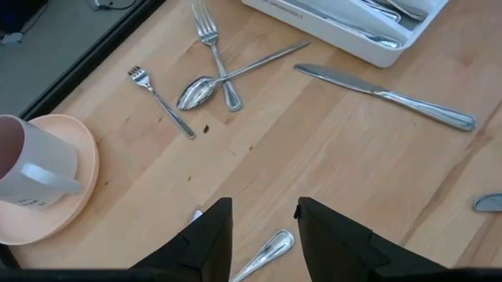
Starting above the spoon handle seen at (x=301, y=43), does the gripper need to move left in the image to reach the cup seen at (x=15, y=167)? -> Yes
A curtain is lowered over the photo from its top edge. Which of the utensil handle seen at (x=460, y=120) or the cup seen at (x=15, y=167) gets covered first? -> The utensil handle
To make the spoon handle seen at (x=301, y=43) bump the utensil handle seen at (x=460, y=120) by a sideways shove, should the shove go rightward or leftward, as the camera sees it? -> Rightward
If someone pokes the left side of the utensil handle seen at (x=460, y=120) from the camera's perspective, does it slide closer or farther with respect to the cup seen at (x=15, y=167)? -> Farther
